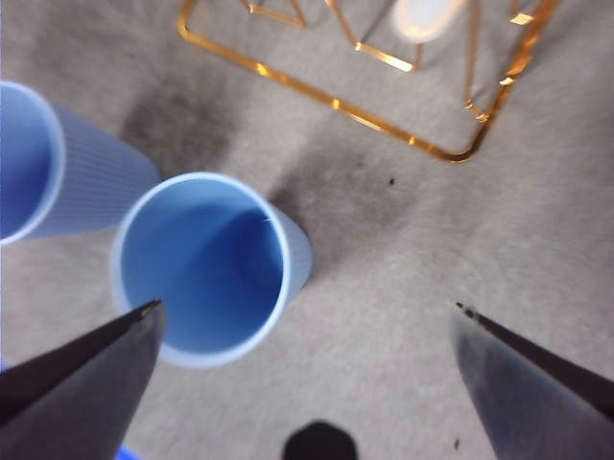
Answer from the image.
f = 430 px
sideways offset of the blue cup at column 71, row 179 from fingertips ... Left: 12 centimetres.
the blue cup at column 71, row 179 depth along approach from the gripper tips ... 10 centimetres.
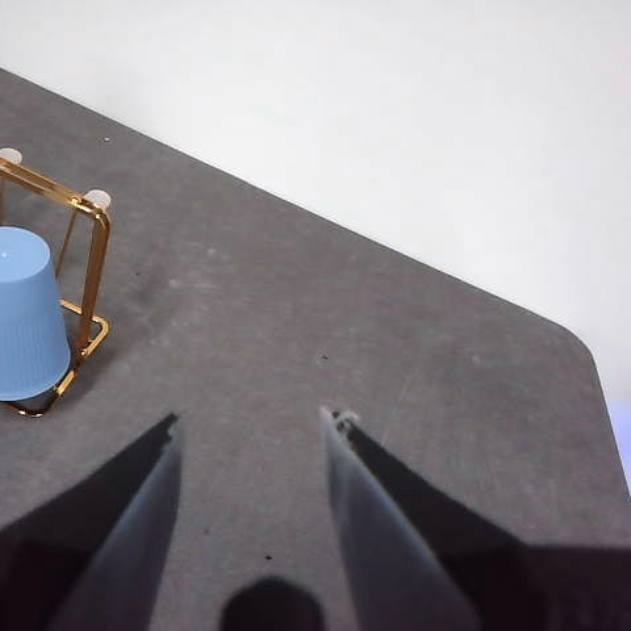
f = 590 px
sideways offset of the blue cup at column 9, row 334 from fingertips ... Left: 17 centimetres.
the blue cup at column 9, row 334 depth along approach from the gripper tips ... 25 centimetres.
